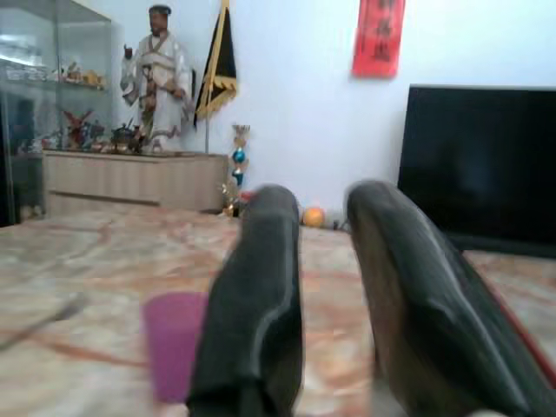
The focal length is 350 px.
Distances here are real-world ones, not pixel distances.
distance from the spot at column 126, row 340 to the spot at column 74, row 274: 247 mm
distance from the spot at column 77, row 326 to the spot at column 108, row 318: 37 mm
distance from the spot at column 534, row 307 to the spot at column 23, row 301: 872 mm
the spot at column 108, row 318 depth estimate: 468 mm
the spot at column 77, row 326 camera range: 442 mm
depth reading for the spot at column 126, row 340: 423 mm
